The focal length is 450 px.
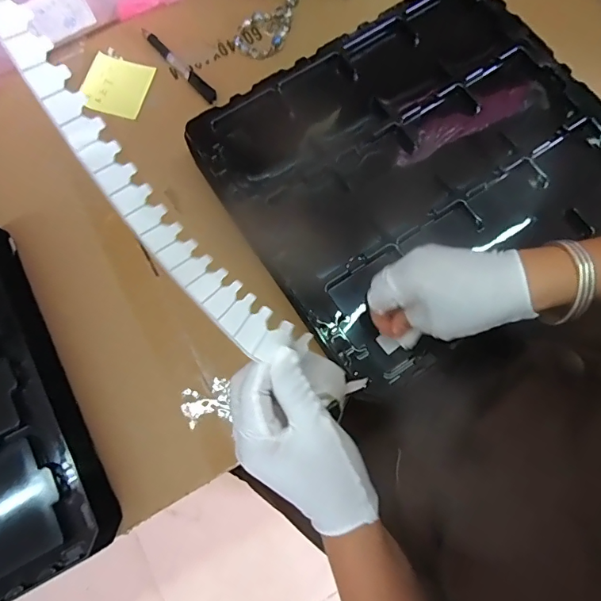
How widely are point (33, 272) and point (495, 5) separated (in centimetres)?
57.9

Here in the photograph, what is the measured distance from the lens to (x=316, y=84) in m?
0.477

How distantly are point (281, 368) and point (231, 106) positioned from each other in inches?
12.23

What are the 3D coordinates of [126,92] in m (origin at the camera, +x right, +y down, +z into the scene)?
(-0.209, -0.250, 0.537)

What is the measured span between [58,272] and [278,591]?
103.4 cm

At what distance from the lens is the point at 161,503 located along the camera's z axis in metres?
0.433

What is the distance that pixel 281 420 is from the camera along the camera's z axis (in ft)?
0.945

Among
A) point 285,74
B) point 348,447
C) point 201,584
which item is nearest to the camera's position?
point 348,447

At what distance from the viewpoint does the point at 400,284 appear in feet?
1.140

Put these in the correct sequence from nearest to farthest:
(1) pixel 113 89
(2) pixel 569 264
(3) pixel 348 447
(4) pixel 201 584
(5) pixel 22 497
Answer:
(3) pixel 348 447 → (2) pixel 569 264 → (5) pixel 22 497 → (1) pixel 113 89 → (4) pixel 201 584

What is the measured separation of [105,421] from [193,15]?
1.641 ft

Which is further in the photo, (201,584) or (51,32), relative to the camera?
(201,584)

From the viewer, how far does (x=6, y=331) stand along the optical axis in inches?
16.41

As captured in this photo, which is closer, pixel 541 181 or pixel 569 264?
pixel 569 264

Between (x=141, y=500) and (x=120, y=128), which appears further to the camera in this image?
(x=120, y=128)

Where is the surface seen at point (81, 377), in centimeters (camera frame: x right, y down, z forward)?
(-22.4, 7.8, 45.8)

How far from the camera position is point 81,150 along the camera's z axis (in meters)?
0.336

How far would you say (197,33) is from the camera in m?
0.558

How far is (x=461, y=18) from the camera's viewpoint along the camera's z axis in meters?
0.505

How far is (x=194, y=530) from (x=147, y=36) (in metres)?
1.048

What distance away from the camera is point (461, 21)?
50.7 centimetres

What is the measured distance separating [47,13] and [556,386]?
617mm

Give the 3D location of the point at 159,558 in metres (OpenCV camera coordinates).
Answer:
(-0.335, 0.615, 1.065)
